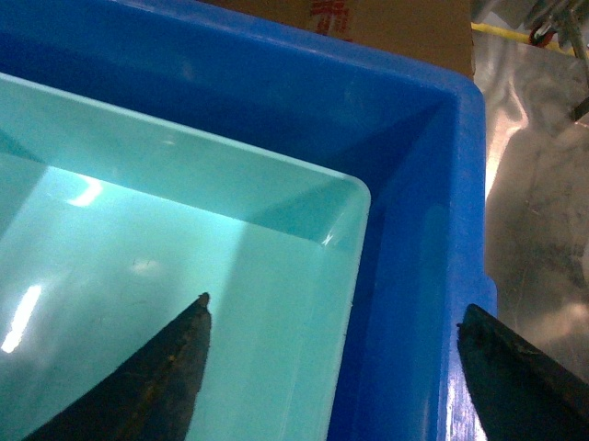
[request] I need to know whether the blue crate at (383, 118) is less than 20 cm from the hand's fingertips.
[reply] Yes.
